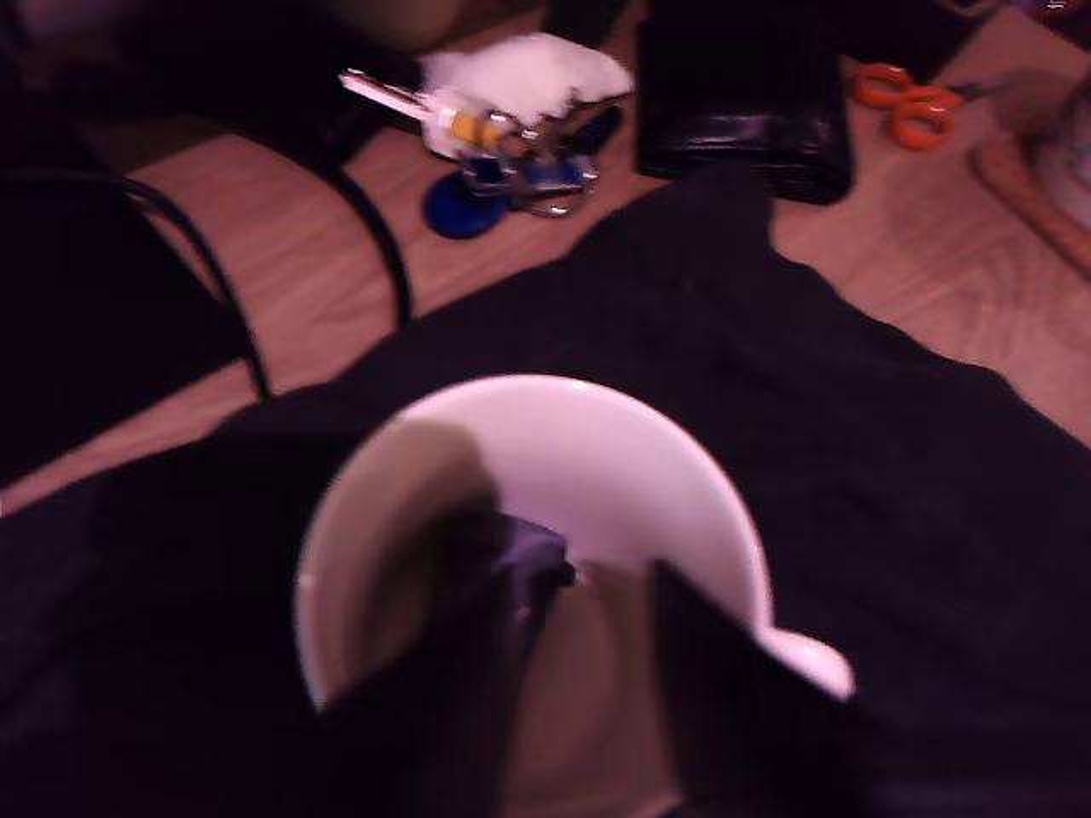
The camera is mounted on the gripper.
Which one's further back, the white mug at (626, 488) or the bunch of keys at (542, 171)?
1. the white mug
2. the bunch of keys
2. the bunch of keys
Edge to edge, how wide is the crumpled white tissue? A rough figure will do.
4 centimeters
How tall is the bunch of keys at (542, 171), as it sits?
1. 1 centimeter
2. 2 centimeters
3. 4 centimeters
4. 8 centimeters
2. 2 centimeters
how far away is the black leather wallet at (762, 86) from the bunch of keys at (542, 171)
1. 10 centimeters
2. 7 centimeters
1. 10 centimeters
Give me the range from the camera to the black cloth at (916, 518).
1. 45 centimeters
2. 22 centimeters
2. 22 centimeters
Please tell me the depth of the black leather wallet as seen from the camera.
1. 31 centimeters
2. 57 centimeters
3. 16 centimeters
1. 31 centimeters
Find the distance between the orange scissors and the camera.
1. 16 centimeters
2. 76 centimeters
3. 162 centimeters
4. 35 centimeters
4. 35 centimeters
